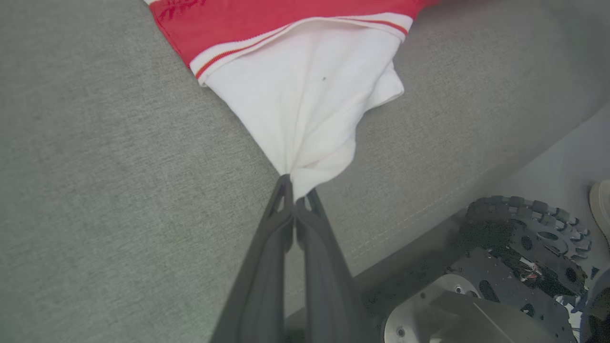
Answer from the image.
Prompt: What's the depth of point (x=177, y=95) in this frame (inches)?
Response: It's roughly 6.5 inches from the lens.

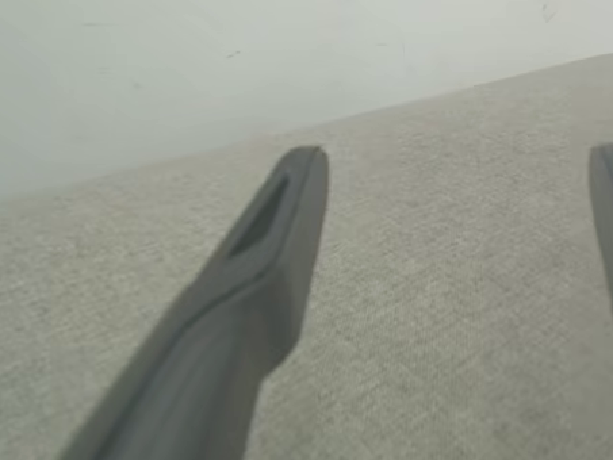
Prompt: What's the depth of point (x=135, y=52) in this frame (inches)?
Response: It's roughly 18.5 inches from the lens.

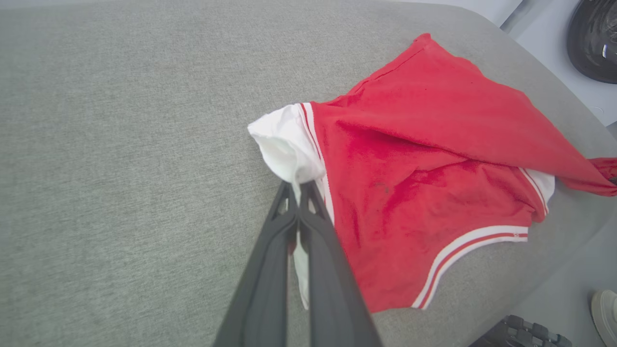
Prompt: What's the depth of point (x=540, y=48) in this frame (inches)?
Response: It's roughly 33.5 inches from the lens.

